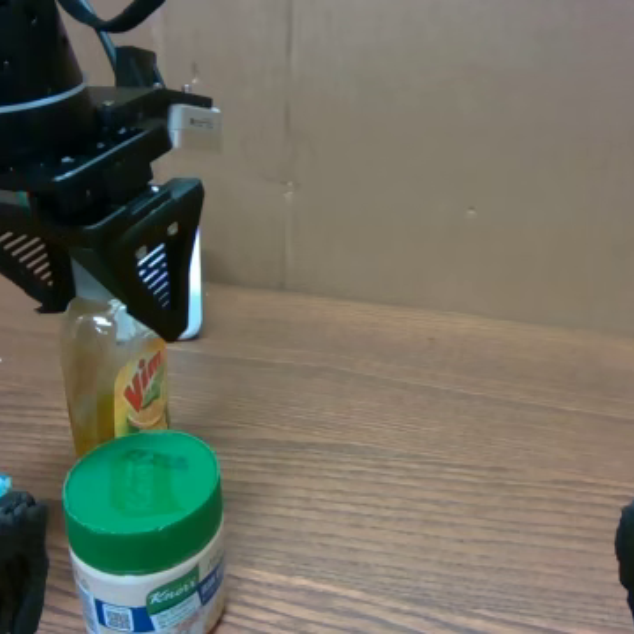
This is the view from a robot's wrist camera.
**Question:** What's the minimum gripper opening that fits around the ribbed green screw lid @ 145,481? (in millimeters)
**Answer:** 61

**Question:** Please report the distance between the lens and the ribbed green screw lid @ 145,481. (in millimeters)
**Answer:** 247

